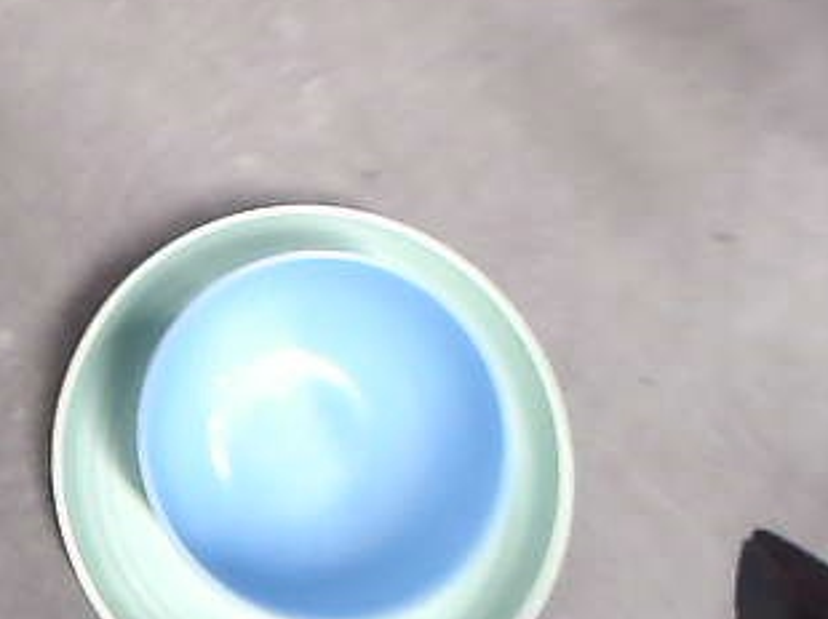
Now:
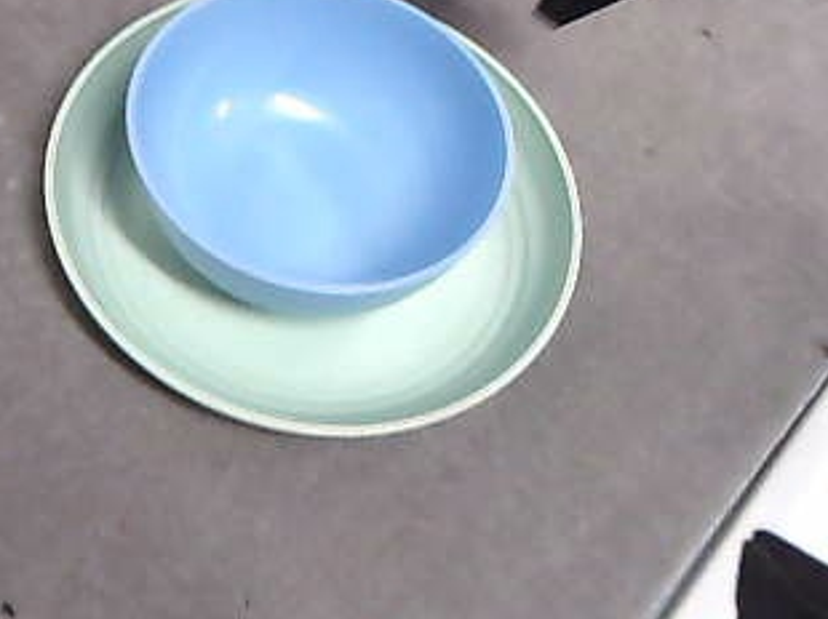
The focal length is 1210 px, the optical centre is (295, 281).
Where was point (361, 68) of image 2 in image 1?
[373, 320]
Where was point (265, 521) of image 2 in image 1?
out of view
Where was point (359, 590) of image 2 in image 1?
out of view
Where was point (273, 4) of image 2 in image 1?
[291, 269]
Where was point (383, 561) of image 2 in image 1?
out of view
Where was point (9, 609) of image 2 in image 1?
out of view
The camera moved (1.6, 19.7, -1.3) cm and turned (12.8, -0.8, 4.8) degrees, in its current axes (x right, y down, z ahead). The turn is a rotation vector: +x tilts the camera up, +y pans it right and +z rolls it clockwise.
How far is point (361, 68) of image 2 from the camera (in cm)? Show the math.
Match in image 1: (373, 320)
Lens distortion: small
With the camera's turn undone = (373, 320) rotated by (-12.8, 0.8, -4.8) degrees = (408, 589)
Disparity in y = 589 - 68 = 521 px
Pixels from centre = 589 - 281 = 308 px
Depth = (focal length * move down - pixels from centre * move ahead) / disparity = (1210 * 19.7 - 308 * (-1.3)) / 521 = (23837 - (-400.4)) / 521 = 24237.4 / 521 = 46.5 cm
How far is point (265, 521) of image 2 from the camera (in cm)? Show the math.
Match in image 1: out of view, so can't triangulate
Depth by eye ≈ 40.3 cm
